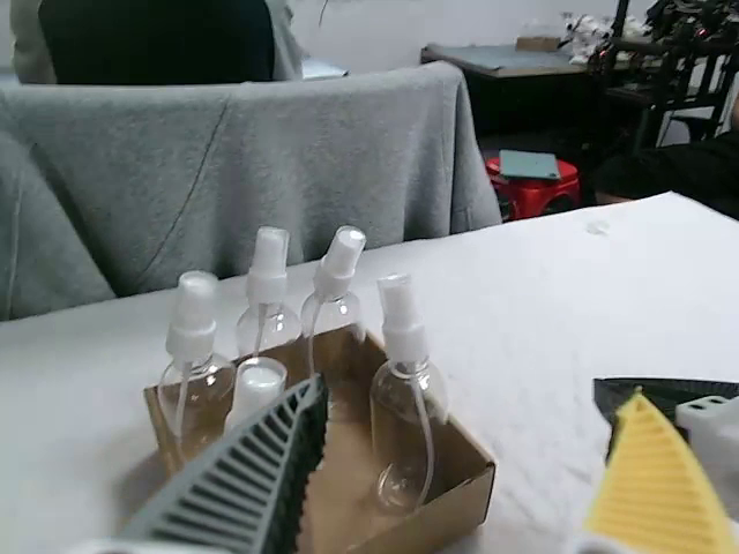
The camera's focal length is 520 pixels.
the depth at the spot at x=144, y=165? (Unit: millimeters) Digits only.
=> 512
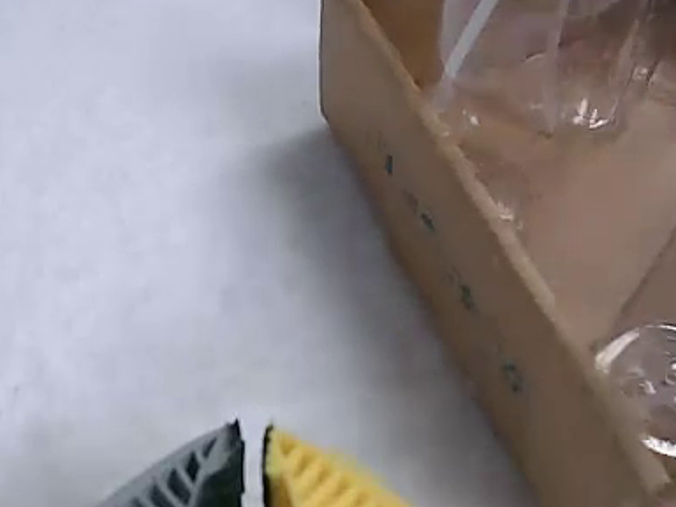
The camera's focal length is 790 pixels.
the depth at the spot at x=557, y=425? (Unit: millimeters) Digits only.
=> 210
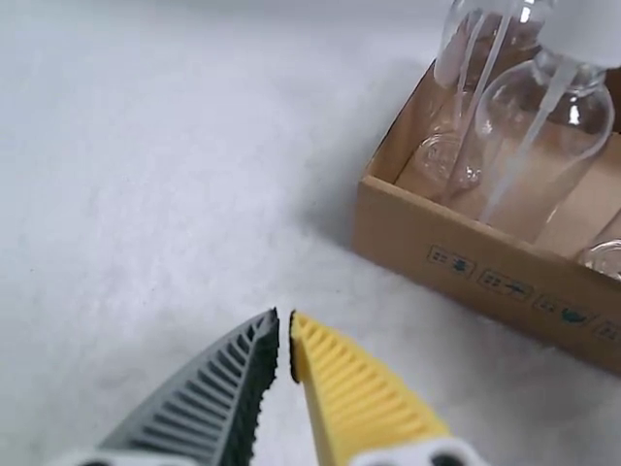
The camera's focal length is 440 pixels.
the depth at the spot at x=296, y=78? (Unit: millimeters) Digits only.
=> 347
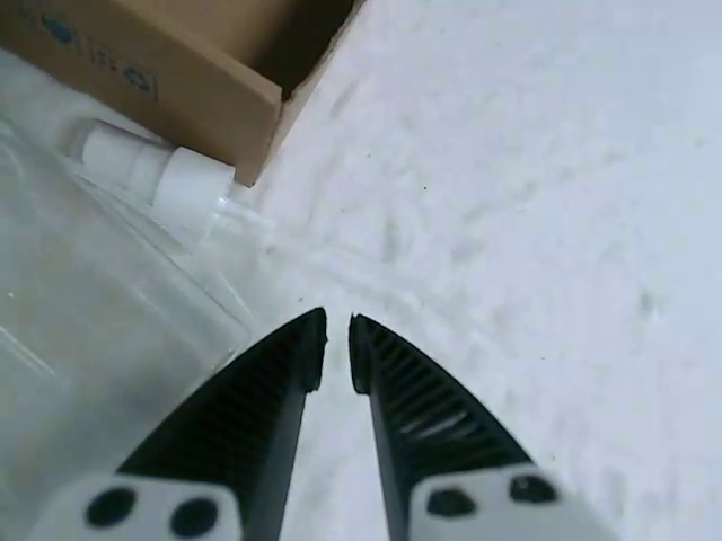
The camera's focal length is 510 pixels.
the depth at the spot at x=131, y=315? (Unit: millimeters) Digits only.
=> 151
